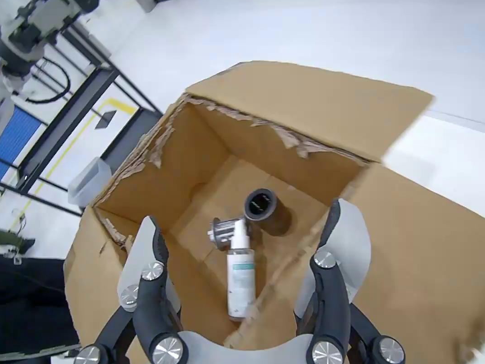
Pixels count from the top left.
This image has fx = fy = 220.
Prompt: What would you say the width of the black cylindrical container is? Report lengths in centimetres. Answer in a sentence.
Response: The span of the black cylindrical container from edge to edge is 4.6 cm.

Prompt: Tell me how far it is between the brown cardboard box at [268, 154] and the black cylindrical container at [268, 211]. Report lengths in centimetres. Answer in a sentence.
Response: The estimated distance from the black cylindrical container to the brown cardboard box is 8.4 cm.

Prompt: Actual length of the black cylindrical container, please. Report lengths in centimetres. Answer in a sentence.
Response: In the real world, the longest dimension of the black cylindrical container is about 7.9 cm.

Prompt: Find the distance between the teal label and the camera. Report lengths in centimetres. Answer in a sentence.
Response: The teal label appears at a camera distance of 30.3 cm.

